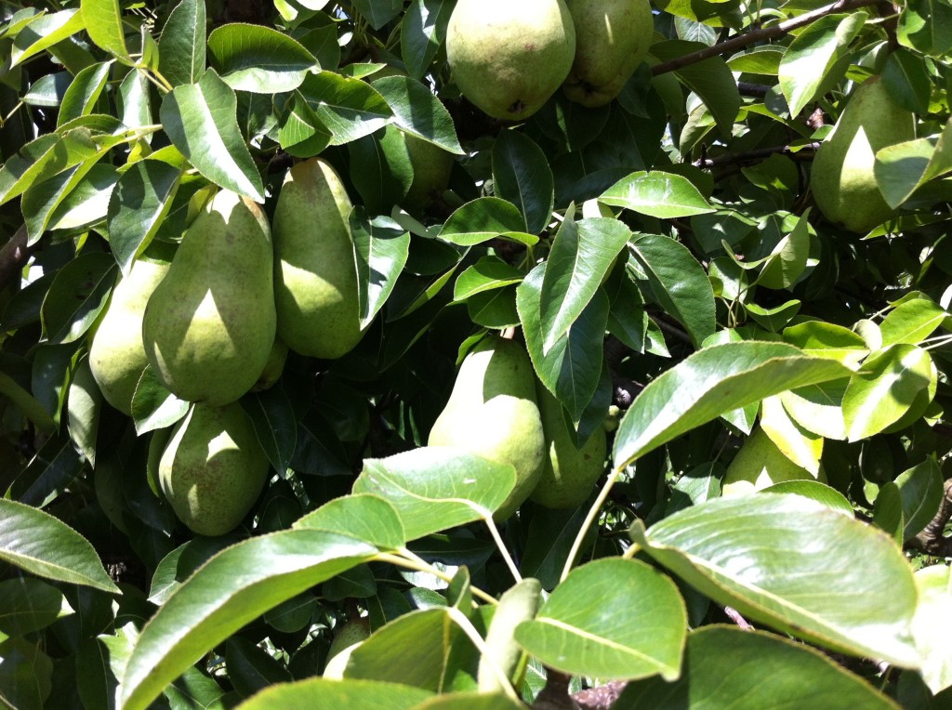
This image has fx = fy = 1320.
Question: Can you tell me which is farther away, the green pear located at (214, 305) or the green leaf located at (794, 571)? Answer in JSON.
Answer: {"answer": "green pear"}

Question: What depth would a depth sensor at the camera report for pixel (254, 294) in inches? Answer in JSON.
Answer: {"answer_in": 24.5}

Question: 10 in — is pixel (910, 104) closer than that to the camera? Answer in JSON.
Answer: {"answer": false}

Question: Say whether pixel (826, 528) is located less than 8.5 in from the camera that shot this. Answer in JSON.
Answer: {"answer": false}

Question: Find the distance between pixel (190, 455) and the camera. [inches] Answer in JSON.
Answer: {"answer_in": 26.8}

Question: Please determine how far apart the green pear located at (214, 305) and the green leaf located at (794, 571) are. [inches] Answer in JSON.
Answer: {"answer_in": 12.4}

